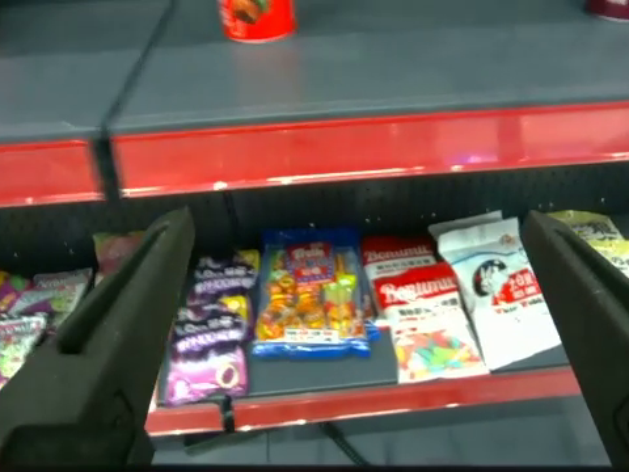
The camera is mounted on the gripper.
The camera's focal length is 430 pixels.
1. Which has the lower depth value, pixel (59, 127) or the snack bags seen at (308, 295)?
pixel (59, 127)
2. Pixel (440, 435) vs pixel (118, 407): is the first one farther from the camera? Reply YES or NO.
YES
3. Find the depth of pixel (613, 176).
0.709 metres
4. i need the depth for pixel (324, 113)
0.271 metres
